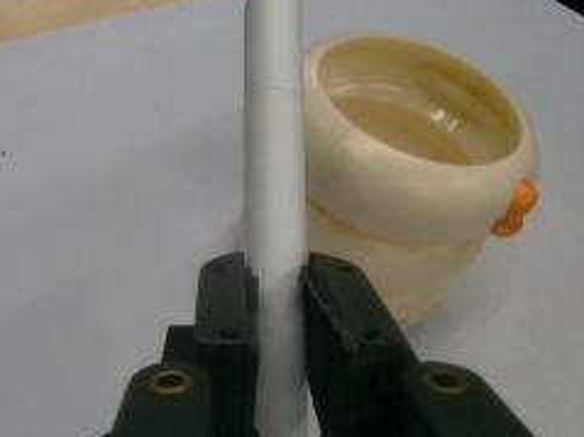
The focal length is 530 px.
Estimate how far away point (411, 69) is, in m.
0.225
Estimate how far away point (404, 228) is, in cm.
17.6
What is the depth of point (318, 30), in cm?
41.3
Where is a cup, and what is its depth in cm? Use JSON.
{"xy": [411, 184], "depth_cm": 17.0}
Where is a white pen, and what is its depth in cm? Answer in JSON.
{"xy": [274, 196], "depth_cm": 9.8}
